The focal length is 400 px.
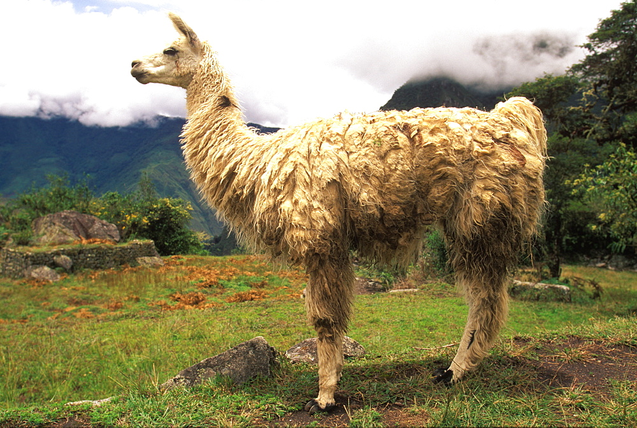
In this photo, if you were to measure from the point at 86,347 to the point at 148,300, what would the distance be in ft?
13.2

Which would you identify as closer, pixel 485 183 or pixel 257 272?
pixel 485 183

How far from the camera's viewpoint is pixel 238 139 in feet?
12.7

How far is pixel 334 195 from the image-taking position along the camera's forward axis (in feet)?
10.5

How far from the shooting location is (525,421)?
9.37 ft

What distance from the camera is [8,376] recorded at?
18.1 ft

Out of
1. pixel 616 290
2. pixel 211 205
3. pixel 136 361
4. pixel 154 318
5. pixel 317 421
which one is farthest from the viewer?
pixel 616 290

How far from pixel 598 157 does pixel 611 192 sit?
10230 mm

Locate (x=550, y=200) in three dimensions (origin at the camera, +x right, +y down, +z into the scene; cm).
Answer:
(695, -39, 1198)

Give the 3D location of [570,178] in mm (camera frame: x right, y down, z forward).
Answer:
(8189, -1149, 12977)

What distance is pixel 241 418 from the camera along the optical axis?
10.3 ft

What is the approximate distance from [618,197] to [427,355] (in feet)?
20.0

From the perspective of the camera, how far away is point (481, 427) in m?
2.79

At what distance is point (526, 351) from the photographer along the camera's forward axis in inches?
174

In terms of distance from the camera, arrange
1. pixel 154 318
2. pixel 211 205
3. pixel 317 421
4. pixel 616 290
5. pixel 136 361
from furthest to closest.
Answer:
pixel 616 290 → pixel 154 318 → pixel 136 361 → pixel 211 205 → pixel 317 421

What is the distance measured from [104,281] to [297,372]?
11.2m

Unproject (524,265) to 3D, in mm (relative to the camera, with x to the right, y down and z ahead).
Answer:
(7734, 1948, 14984)

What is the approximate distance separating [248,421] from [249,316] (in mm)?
5173

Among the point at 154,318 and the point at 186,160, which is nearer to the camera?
the point at 186,160

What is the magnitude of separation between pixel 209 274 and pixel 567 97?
16.3 meters

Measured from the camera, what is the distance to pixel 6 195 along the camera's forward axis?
73.2 m

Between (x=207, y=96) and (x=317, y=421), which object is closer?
(x=317, y=421)

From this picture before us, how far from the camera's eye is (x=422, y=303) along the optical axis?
9031mm
